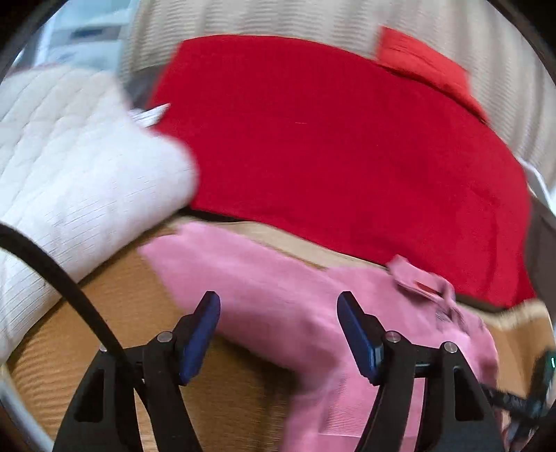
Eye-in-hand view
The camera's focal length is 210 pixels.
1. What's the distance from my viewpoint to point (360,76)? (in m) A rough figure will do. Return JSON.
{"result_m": 0.45}
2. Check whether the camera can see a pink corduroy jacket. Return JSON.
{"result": true}
